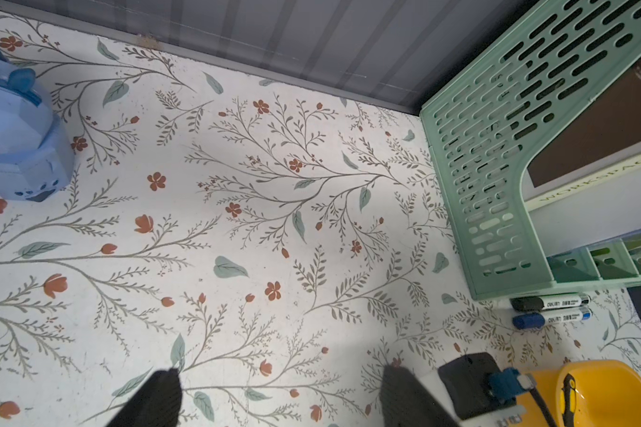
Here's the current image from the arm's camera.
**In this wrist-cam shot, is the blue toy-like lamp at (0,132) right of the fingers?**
No.

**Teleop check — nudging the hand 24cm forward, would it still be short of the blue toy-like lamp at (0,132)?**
No.

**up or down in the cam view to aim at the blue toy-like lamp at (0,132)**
Up.

